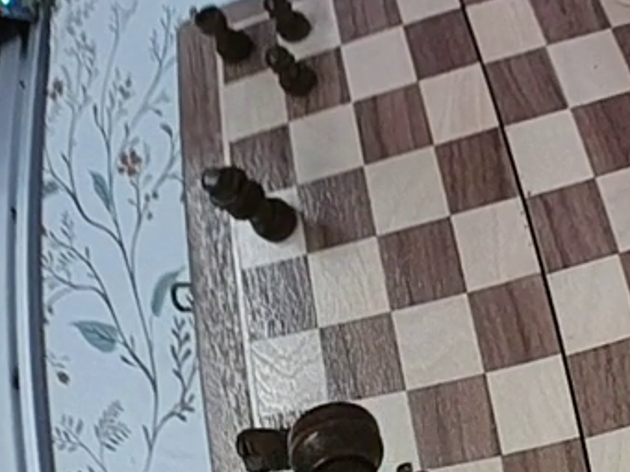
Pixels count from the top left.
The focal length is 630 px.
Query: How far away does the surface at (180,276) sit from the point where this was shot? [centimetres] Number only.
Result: 30.3
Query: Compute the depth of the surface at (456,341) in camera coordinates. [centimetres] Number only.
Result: 22.5
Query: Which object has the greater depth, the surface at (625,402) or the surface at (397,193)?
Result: surface at (397,193)
